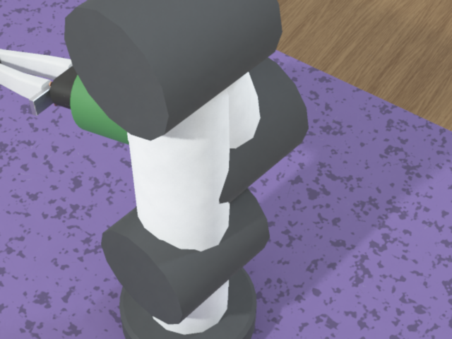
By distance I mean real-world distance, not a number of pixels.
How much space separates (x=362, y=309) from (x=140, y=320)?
22.0cm

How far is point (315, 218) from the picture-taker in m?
0.980

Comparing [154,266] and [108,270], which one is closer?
[154,266]

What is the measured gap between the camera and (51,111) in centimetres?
107.5

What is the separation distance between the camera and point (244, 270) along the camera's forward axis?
89.8cm

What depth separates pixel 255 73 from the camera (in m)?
0.742

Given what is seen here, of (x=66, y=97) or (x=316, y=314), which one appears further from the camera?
(x=316, y=314)

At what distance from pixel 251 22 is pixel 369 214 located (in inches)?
17.11

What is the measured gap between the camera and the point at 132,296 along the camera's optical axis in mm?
816

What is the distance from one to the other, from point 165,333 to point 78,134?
30.0cm

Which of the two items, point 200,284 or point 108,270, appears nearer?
point 200,284

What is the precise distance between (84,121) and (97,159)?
0.226 metres

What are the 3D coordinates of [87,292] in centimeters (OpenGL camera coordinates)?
(-13.8, -12.2, -91.9)

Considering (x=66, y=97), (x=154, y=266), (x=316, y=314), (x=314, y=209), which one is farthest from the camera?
(x=314, y=209)

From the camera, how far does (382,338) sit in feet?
2.917

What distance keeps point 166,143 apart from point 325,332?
33.2 cm

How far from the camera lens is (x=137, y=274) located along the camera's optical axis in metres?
0.776

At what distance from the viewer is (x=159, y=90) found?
1.852 feet

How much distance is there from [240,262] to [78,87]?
0.674 feet

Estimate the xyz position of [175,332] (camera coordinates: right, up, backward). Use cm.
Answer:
(-4.7, -15.0, -85.1)

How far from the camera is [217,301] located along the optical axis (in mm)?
828

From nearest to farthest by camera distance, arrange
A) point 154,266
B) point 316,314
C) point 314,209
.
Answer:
point 154,266
point 316,314
point 314,209

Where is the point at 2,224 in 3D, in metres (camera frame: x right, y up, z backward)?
(-0.235, -0.058, -0.971)
